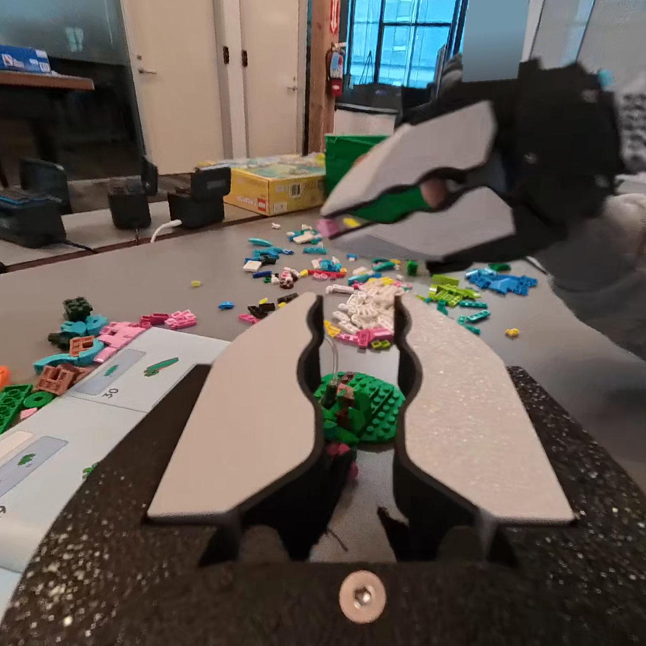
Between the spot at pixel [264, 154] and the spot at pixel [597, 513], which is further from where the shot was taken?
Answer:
The spot at pixel [264, 154].
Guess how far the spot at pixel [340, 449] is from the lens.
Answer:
22.9 centimetres.
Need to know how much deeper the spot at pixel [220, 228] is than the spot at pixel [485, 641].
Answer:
57.8 centimetres.
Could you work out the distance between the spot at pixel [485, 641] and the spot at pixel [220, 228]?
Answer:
63.1 centimetres.
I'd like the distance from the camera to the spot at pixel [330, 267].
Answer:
49.8 centimetres.
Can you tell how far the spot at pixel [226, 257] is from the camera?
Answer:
51.7 centimetres.
